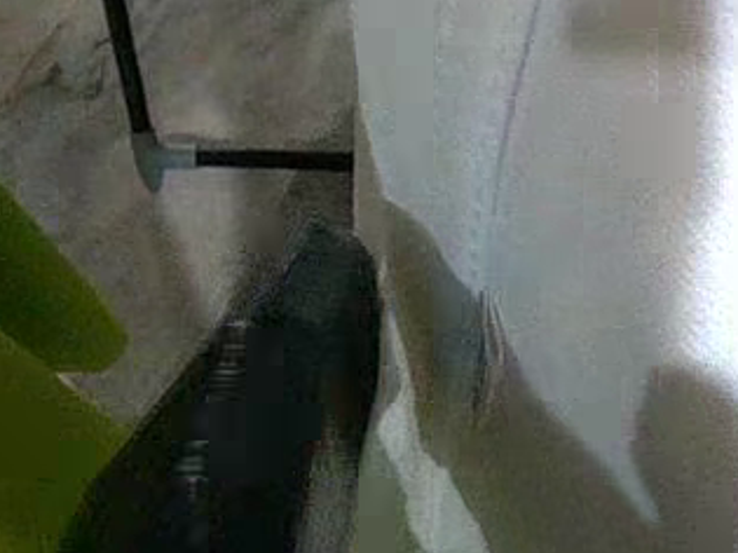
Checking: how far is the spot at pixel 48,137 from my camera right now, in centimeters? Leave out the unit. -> 90.4
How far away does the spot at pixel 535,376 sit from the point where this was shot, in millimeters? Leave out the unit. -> 77
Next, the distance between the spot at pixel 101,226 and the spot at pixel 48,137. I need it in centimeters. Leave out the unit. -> 11.0
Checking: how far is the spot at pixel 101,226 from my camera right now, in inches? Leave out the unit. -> 34.3
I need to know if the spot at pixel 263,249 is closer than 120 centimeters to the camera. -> yes
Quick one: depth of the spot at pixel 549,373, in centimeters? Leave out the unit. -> 7.4
